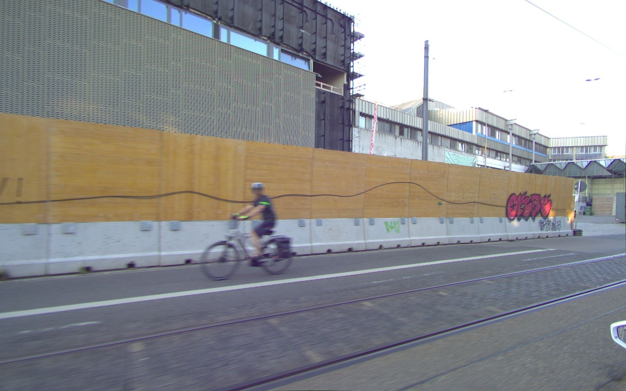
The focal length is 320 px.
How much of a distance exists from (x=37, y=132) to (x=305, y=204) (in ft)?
20.3

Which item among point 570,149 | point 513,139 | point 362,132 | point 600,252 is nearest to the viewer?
point 600,252

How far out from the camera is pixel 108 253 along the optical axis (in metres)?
6.88

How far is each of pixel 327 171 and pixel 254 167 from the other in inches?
90.7

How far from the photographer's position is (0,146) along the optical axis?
5.99 meters

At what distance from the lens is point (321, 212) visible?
9.70 meters

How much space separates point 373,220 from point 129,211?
7.05 metres

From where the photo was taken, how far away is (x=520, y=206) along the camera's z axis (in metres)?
15.1

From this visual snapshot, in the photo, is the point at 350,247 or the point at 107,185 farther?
the point at 350,247

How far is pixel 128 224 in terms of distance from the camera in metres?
7.13

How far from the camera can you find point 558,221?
1701cm

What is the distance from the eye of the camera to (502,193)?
566 inches

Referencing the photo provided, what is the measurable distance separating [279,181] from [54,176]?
4.90 m

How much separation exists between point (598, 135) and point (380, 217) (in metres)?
84.6

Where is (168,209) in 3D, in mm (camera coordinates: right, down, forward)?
(-3446, 266, 7517)

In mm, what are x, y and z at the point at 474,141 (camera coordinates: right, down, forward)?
(24980, -8447, 50402)

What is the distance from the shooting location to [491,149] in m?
55.4

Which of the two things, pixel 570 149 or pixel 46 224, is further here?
pixel 570 149

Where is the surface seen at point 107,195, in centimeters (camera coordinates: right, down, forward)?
(-447, -6, 690)

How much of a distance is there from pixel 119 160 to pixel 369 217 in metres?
7.12

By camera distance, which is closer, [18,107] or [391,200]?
[391,200]

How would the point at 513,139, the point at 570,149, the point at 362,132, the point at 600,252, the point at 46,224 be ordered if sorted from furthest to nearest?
1. the point at 570,149
2. the point at 513,139
3. the point at 362,132
4. the point at 600,252
5. the point at 46,224

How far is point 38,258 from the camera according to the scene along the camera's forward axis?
6.26 meters
